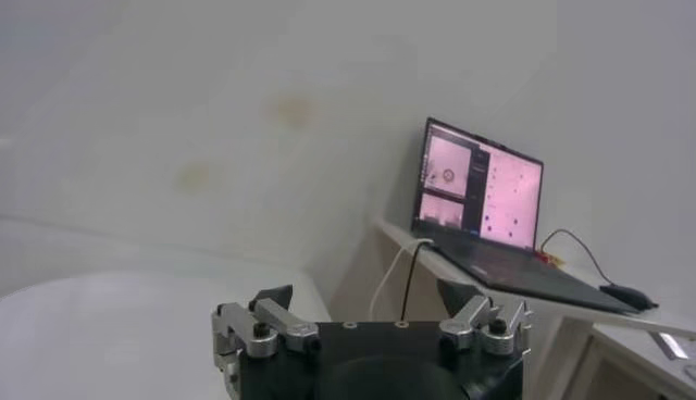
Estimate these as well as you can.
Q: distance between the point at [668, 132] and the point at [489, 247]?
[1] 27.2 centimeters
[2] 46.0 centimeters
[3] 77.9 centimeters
3
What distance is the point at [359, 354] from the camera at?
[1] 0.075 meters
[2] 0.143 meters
2
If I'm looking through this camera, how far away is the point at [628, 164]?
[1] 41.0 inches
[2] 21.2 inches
1
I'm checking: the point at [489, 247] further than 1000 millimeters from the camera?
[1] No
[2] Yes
1
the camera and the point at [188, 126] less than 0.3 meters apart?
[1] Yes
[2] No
2
